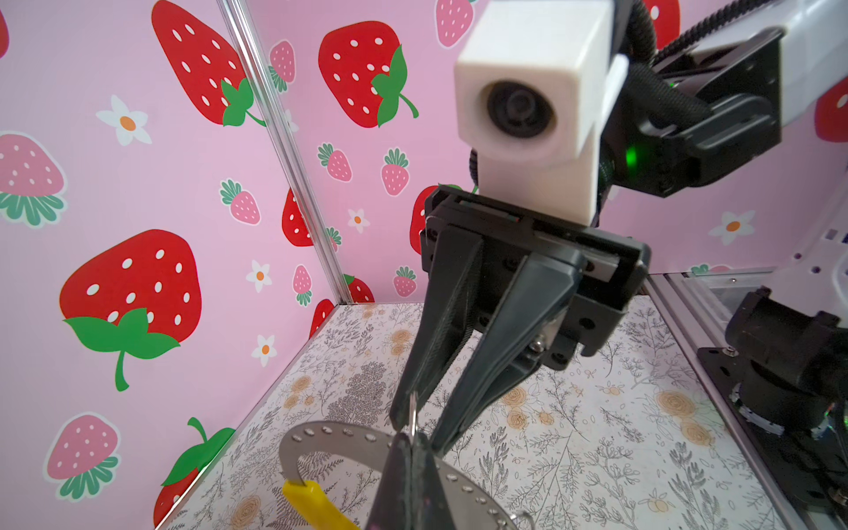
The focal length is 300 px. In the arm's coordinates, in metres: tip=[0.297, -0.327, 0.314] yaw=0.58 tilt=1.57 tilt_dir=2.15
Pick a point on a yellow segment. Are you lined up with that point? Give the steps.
Yellow segment: pixel (310, 494)
Going straight down, the gripper lands: below the image
Gap right in the image: about -0.056 m
Gap up in the image: about 0.016 m
Image right, in the arm's axes = (cos(yaw), sin(yaw)) = (cos(0.58), sin(0.58)) = (0.836, 0.548)
Image up, in the arm's axes = (-sin(yaw), cos(yaw)) = (-0.548, 0.836)
Move = gap right * image right + gap up * image up = -0.056 * (0.836, 0.548) + 0.016 * (-0.548, 0.836) = (-0.056, -0.017) m
Target = tip + move = (0.297, -0.327) + (-0.056, -0.017) = (0.241, -0.344) m
Length of the move = sqrt((-0.056)^2 + (-0.017)^2) = 0.059 m
Lined up (within 0.02 m)? 0.059 >= 0.02, so no
